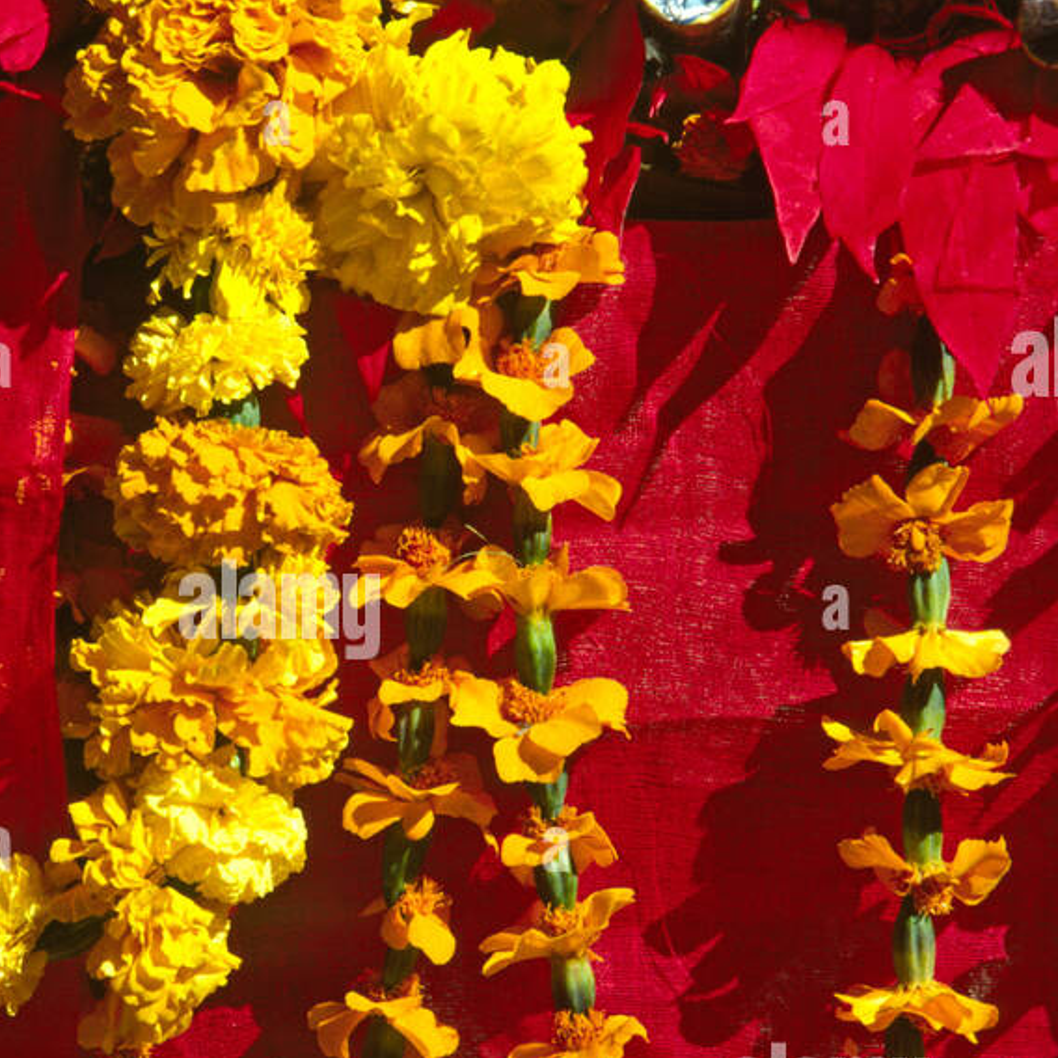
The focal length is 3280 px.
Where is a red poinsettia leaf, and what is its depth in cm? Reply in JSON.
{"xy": [790, 114], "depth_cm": 85.6}
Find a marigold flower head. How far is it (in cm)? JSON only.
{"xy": [444, 170], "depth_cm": 84.2}
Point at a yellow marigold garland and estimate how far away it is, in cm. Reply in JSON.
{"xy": [919, 887], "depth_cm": 88.8}
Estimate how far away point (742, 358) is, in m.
0.898
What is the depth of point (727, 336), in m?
0.898
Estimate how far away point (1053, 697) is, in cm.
90.8
